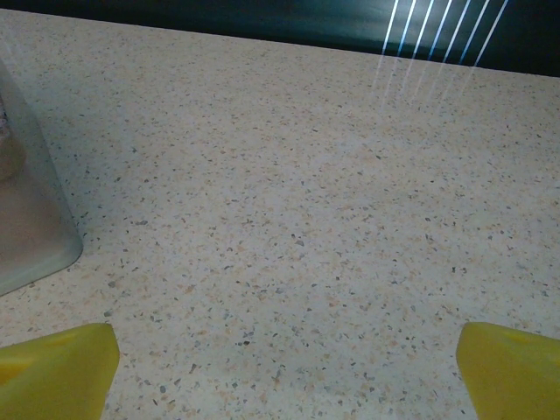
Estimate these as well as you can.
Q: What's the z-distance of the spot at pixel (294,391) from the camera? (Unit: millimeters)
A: 159
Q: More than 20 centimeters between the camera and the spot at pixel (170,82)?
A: yes
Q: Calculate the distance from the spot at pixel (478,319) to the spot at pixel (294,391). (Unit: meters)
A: 0.109
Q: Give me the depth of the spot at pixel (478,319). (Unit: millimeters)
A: 187
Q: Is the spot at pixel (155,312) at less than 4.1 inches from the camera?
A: no
